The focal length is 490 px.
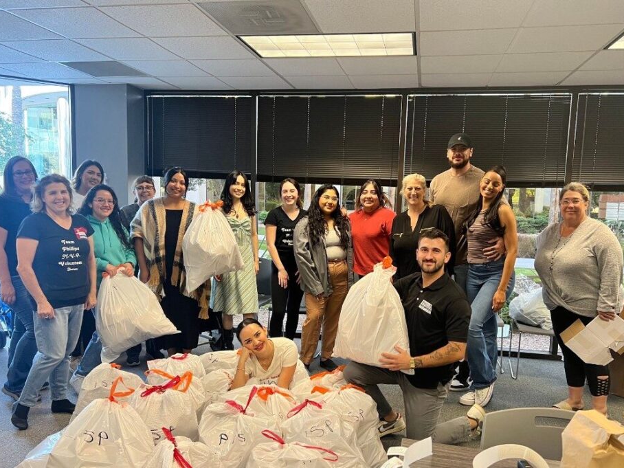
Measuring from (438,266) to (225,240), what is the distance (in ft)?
5.20

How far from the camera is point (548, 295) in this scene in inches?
122

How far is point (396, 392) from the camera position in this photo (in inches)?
138

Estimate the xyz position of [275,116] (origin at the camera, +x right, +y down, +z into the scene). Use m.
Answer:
(-0.36, -1.15, 4.78)

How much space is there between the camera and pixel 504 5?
8.01 ft

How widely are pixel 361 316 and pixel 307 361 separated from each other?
1541 millimetres

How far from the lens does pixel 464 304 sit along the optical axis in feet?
7.36

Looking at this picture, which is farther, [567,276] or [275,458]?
[567,276]

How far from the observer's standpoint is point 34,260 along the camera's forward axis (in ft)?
9.01

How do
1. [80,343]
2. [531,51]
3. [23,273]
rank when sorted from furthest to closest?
1. [80,343]
2. [531,51]
3. [23,273]

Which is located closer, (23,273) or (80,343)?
(23,273)

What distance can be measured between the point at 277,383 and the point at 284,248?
54.8 inches

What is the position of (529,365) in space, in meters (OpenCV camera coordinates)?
(1.86, 1.13, 4.18)

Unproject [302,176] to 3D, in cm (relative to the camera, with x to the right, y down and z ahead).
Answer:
(-10, -56, 478)

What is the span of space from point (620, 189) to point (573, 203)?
1.68 meters

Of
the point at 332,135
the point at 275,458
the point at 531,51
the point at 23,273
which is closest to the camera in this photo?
the point at 275,458

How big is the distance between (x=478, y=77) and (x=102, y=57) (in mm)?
2938

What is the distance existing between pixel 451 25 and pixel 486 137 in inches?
71.0

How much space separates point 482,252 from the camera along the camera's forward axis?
10.7 feet

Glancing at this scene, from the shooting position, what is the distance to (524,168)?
14.2 ft

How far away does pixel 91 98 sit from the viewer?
4.76 m

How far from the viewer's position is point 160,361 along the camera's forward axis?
261cm

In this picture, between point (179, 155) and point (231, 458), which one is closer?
point (231, 458)
